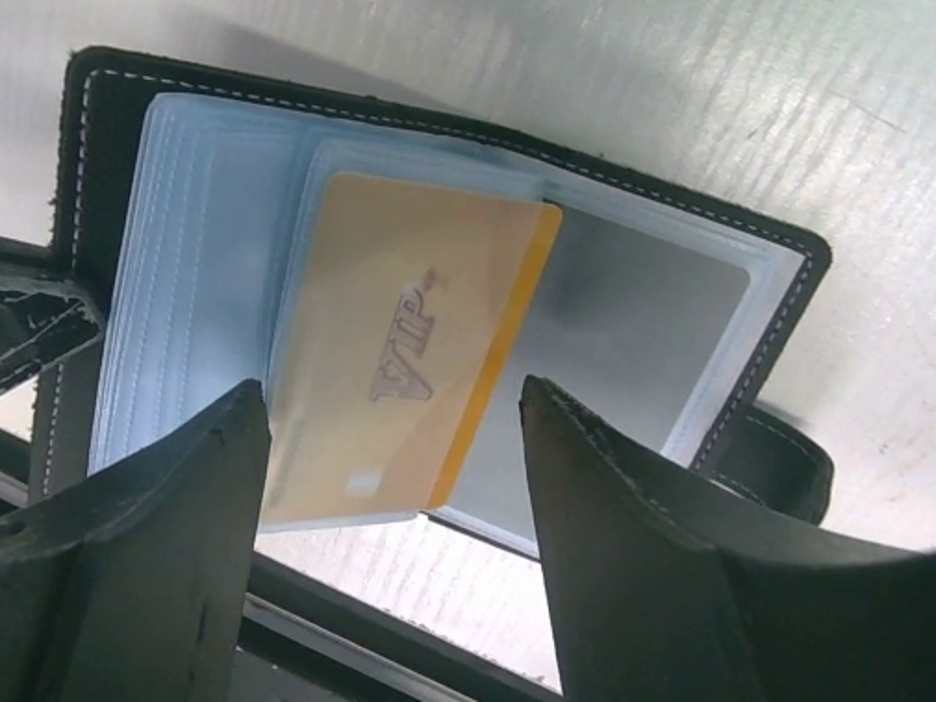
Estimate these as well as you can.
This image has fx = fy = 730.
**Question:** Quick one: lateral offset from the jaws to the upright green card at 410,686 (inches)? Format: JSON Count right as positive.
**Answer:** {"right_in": null}

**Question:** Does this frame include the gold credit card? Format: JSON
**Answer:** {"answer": true}

